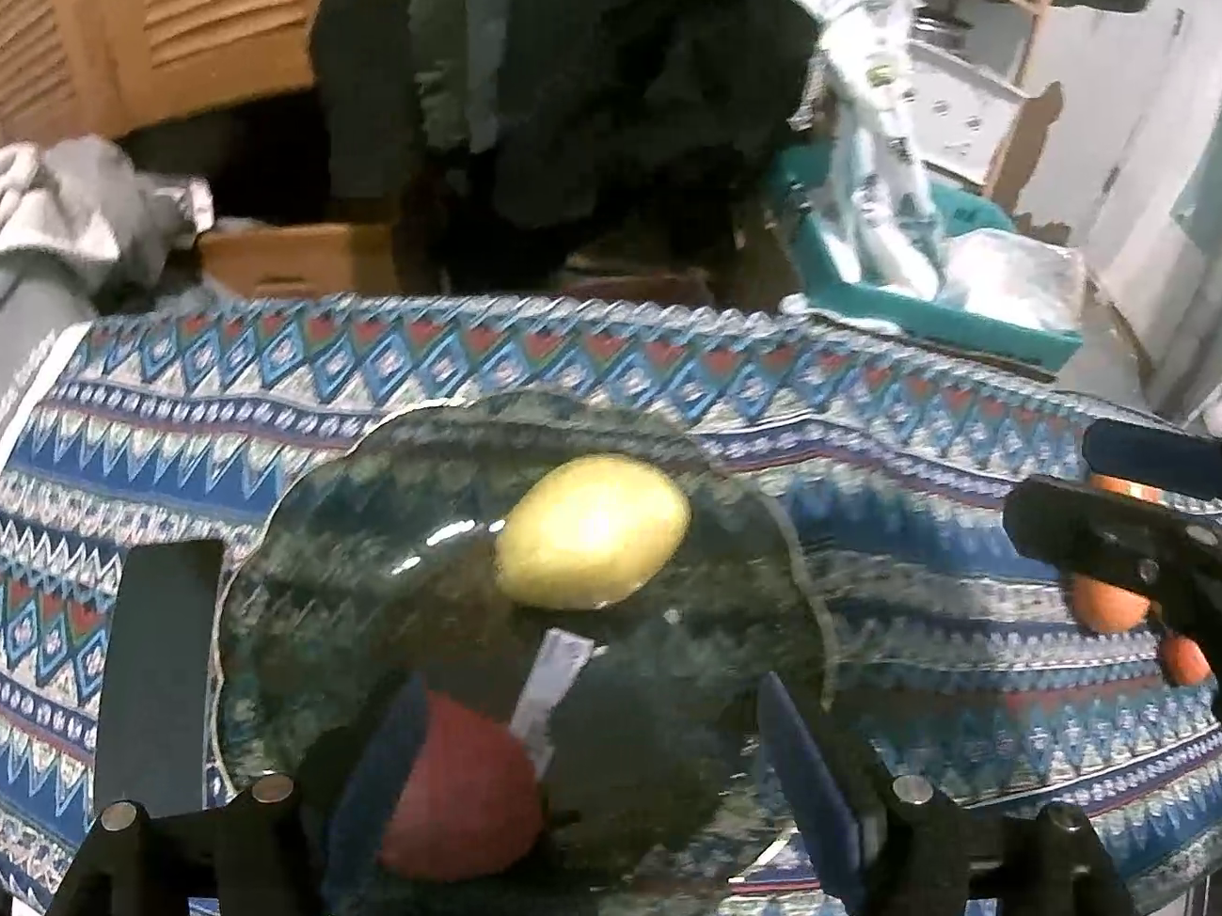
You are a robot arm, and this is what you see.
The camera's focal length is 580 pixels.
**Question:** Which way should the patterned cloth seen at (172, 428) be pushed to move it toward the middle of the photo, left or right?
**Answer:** right

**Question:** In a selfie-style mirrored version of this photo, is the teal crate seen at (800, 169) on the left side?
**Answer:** yes

